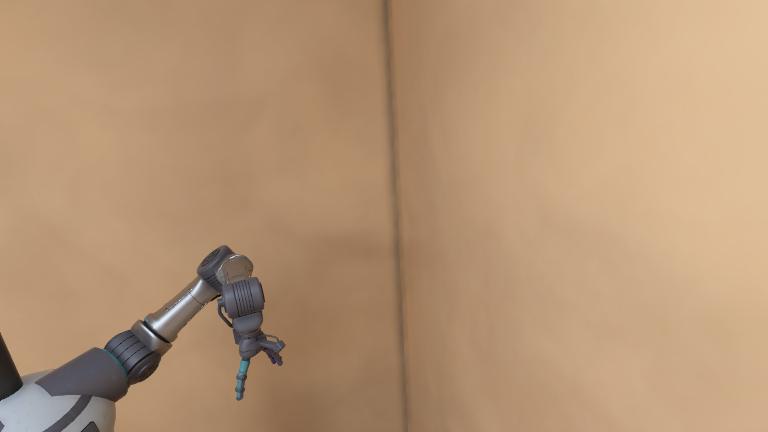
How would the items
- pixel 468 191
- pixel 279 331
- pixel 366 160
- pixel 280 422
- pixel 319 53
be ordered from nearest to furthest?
pixel 468 191 < pixel 319 53 < pixel 366 160 < pixel 279 331 < pixel 280 422

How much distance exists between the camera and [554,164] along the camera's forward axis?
68.6 centimetres

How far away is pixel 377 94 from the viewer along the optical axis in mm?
1381

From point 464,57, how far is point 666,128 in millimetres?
500

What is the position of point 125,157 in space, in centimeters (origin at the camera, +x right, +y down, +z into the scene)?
(-73.7, -16.7, 122.0)

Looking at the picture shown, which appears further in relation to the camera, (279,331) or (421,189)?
(279,331)

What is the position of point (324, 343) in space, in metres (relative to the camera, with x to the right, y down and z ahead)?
(-0.226, 0.485, 1.628)

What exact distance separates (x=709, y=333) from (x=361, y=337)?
4.325 feet

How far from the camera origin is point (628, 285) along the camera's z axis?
0.58 m

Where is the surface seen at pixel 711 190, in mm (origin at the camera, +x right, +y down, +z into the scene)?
(347, -27, 453)

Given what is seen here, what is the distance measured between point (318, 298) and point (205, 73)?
2.716 ft

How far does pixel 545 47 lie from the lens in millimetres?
662

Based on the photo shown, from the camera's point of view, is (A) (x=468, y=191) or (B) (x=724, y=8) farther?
(A) (x=468, y=191)

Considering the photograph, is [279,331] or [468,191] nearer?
[468,191]

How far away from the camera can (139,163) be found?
1236 millimetres

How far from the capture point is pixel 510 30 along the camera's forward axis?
0.74 metres

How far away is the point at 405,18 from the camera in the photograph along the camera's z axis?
1179 millimetres

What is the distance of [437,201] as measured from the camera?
116.9 centimetres

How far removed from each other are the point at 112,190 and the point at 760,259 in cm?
141.9

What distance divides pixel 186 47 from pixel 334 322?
3.381 feet

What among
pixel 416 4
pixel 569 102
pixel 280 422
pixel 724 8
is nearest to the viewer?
pixel 724 8

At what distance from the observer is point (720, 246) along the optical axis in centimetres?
45.4

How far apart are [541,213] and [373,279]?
949 millimetres
